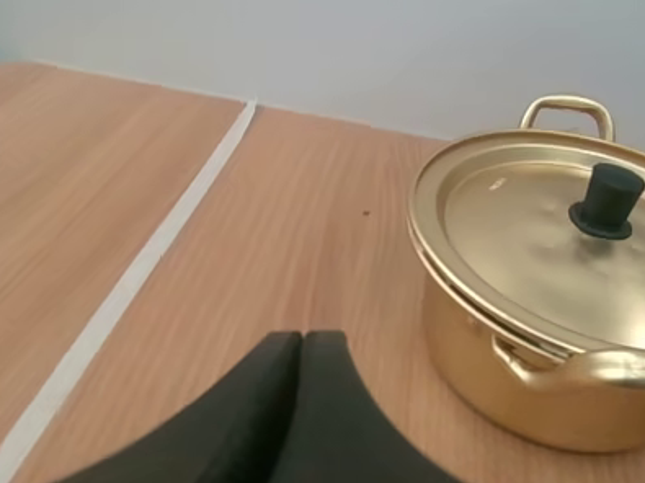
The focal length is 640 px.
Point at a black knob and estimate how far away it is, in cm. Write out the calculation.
Pixel: (616, 188)
Edge pixels: (596, 237), (617, 165)
Span in pixels = sqrt((617 - 596)^2 + (237 - 165)^2) = 75 px
Actual span: about 3.2 cm
Depth = focal length * actual span / span in pixels = 640 * 3.2 / 75 = 27.3 cm
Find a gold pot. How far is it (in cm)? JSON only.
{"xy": [604, 294], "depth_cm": 24.3}
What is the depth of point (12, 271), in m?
0.310
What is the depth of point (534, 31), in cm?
43.8
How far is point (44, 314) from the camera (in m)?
0.290
